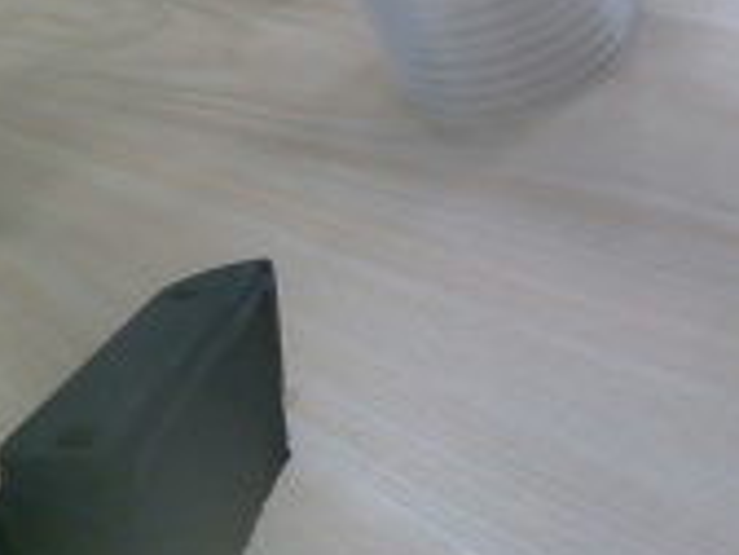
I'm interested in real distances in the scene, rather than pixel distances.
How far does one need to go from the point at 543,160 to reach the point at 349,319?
0.060 meters

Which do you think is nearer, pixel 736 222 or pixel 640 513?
pixel 640 513

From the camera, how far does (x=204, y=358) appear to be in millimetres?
84

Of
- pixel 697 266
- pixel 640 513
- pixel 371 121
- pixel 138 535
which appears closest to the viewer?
pixel 138 535

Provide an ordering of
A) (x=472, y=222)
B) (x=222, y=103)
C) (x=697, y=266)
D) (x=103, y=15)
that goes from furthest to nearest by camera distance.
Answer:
(x=103, y=15)
(x=222, y=103)
(x=472, y=222)
(x=697, y=266)

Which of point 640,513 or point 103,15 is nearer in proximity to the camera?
point 640,513

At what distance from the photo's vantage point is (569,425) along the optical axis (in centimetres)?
17.5

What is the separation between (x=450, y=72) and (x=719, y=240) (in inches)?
3.25

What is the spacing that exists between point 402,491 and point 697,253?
2.99 inches

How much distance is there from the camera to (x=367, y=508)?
181 millimetres

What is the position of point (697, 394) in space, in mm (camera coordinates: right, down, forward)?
(60, 21, 168)

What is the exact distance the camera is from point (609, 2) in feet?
0.764

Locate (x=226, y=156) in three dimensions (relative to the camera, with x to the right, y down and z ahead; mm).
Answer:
(-39, -35, 282)

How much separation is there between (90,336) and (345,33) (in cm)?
12.3

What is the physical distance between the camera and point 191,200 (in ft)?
0.897

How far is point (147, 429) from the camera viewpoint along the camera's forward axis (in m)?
0.074

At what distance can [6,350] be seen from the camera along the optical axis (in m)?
0.258

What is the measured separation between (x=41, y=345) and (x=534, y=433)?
0.135 metres

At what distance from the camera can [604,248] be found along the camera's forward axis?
20.0cm

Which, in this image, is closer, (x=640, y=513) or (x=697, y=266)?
(x=640, y=513)

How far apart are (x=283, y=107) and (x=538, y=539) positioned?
166mm

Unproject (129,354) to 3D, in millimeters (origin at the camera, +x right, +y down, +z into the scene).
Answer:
(-19, 6, 84)

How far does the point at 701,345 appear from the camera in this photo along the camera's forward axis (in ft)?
0.572
